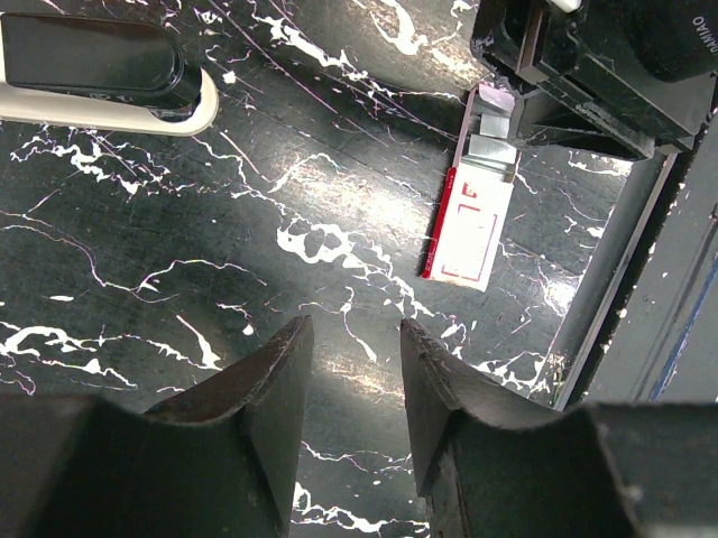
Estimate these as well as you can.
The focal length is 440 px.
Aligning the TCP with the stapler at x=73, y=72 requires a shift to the left.
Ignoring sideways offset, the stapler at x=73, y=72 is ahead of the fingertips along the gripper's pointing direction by 80 mm.
